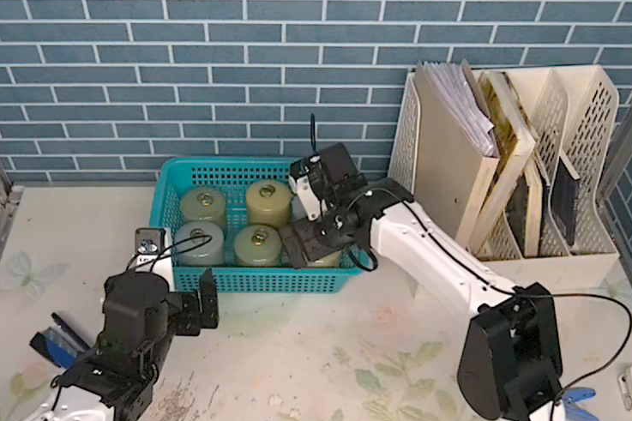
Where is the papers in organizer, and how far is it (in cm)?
(454, 85), 96.3 cm
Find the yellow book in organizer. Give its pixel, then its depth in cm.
(506, 141), 94.4 cm
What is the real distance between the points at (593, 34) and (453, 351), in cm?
56.5
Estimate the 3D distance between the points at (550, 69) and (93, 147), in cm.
82.4
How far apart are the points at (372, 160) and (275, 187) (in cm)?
24.7
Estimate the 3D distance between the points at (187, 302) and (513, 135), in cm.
53.9
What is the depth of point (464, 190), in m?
0.888
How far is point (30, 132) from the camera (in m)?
1.174
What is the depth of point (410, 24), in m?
1.017
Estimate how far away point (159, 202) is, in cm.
107.7
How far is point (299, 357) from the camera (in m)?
1.004
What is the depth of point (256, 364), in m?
0.989
